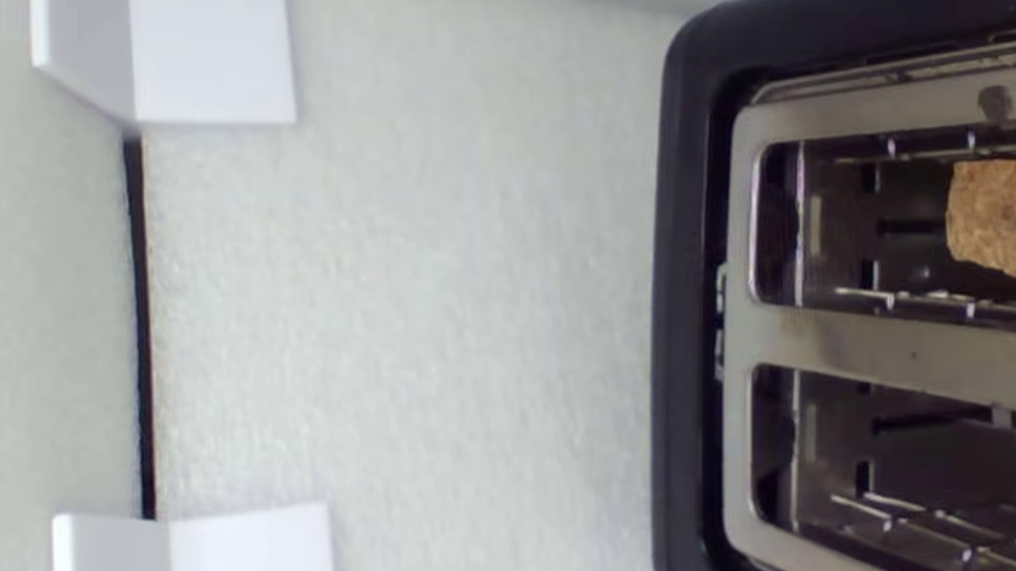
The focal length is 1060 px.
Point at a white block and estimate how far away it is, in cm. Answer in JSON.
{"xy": [161, 30], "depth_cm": 43.6}
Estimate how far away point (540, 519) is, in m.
0.448
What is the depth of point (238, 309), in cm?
41.4
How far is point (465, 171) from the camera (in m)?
0.485
